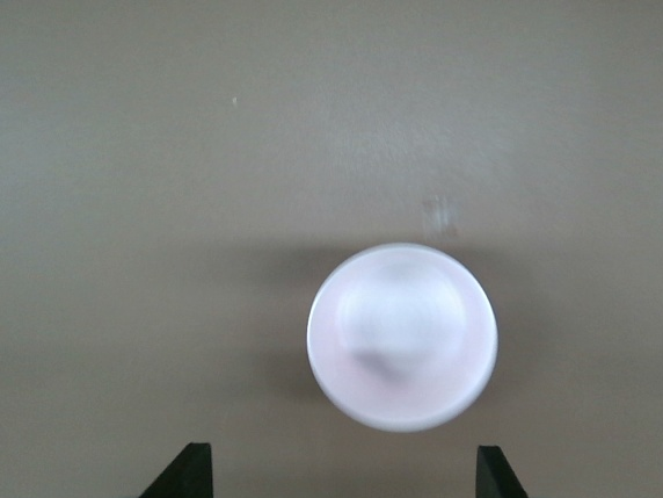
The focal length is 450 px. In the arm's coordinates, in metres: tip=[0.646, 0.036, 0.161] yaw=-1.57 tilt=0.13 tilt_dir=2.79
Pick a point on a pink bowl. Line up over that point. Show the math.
Pink bowl: at (401, 337)
Spot straight below the gripper: (370, 322)
Error right in the image ≈ 0.022 m
Error up in the image ≈ -0.012 m
Image right, in the arm's axes = (cos(yaw), sin(yaw)) = (cos(-1.57), sin(-1.57)) = (0.001, -1.000)
Image up, in the arm's axes = (-sin(yaw), cos(yaw)) = (1.000, 0.001)
Move = error right · image right + error up · image up = 0.022 · (0.001, -1.000) + (-0.012) · (1.000, 0.001) = (-0.012, -0.022) m
Target = tip + move = (0.646, 0.036) + (-0.012, -0.022) = (0.634, 0.014) m
Distance to move = √((-0.012)² + (-0.022)²) = 0.025 m
Lined up before moving (within 0.02 m)? 0.025 ≥ 0.02, so no
